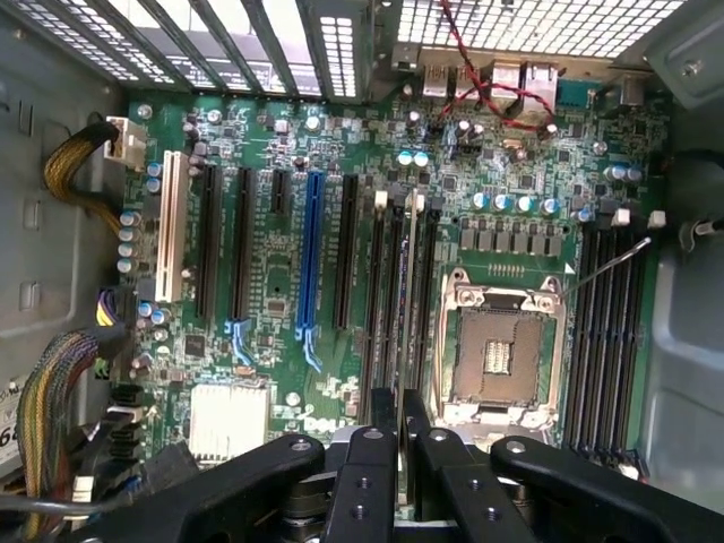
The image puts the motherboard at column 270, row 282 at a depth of 26.8 cm.
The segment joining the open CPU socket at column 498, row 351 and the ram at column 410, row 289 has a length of 6.6 cm.
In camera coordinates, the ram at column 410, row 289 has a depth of 25.8 cm.
